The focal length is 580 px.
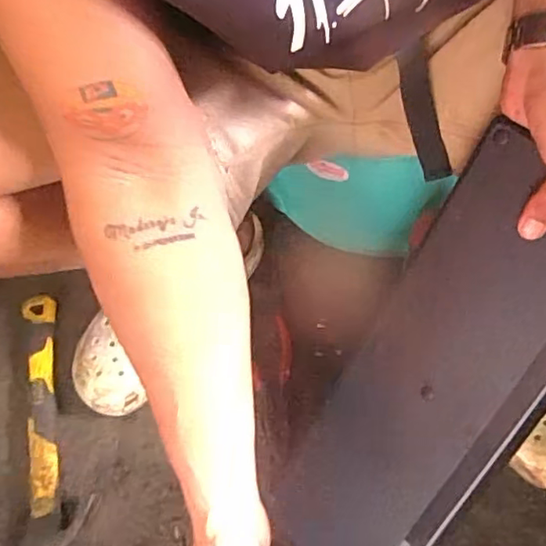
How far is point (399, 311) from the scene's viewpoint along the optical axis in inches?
18.40

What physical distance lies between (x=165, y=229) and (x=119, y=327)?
0.068m

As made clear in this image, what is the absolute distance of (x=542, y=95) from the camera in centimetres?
34.3

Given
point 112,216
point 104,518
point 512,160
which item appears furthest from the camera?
point 104,518

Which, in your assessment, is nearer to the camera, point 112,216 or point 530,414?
point 112,216

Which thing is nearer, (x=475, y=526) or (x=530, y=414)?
(x=530, y=414)

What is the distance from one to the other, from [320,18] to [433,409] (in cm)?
30.1

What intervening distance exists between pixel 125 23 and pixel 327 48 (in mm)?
125

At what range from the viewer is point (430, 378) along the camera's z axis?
455mm

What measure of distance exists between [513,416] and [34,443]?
460mm

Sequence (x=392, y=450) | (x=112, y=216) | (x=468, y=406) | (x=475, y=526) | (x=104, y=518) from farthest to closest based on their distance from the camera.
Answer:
(x=104, y=518)
(x=475, y=526)
(x=392, y=450)
(x=468, y=406)
(x=112, y=216)

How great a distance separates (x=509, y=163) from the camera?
39.6 centimetres

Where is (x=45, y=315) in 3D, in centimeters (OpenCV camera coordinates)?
(-25.4, 4.5, 69.7)

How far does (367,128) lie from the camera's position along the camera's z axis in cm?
47.0

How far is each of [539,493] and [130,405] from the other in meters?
0.410

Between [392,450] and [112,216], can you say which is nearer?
[112,216]

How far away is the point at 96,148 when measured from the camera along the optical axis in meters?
0.328

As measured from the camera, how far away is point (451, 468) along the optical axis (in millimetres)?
451

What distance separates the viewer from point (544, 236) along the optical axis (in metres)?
0.390

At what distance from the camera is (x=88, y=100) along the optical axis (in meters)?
0.289

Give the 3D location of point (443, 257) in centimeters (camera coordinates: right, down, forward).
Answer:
(13.2, -1.2, 44.1)

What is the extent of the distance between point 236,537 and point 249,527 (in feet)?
0.044

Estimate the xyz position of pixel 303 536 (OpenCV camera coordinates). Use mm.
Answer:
(30, 237, 547)
